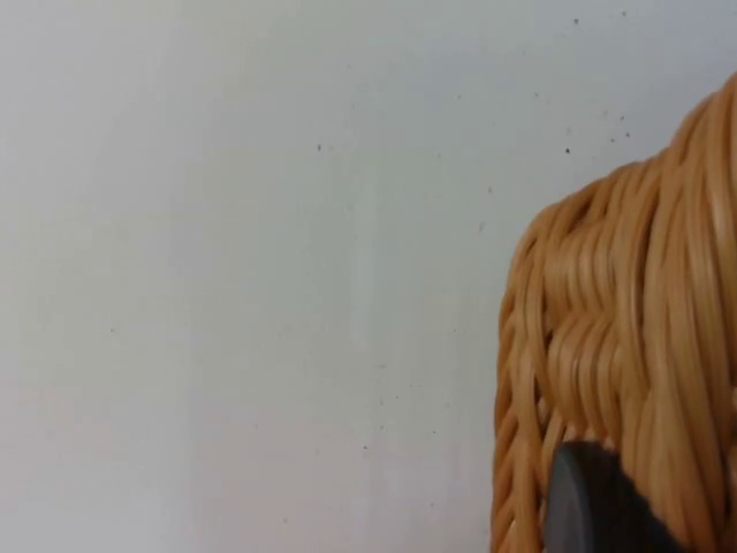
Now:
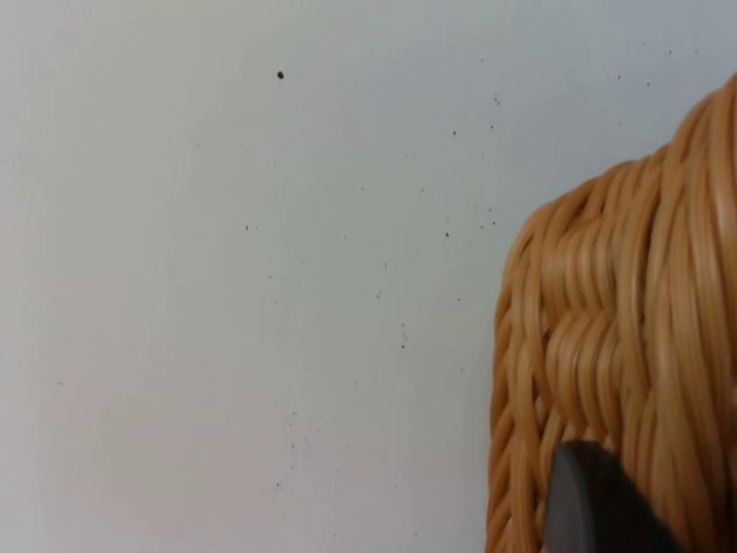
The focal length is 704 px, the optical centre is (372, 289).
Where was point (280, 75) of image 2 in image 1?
out of view
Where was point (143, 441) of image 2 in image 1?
[208, 402]
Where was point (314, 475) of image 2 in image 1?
[406, 443]
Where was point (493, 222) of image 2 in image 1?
[626, 141]
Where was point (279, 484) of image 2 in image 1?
[365, 452]
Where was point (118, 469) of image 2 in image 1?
[181, 433]
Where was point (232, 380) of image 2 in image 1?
[308, 334]
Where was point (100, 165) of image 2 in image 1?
[148, 82]
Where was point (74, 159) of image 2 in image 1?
[118, 76]
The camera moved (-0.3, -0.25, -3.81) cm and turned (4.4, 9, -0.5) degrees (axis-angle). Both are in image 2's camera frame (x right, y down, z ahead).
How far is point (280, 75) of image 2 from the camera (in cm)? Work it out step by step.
Match in image 1: out of view, so can't triangulate
Depth ≈ 23.7 cm
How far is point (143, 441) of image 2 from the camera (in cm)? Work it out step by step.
Match in image 1: (208, 402)
Lens distortion: small
With the camera's turn undone = (208, 402) rotated by (-4.4, -9, 0.5) degrees = (81, 464)
Shift in x = 81 - 143 = -62 px
Pixels from centre = 81 - 372 = -291 px
Depth = (focal length · move right - pixels from centre · move ahead) / shift = (704 · (-0.3) - (-291) · (-3.81)) / (-62) = (-211.2 - 1108.71) / (-62) = -1319.91 / (-62) = 21.3 cm
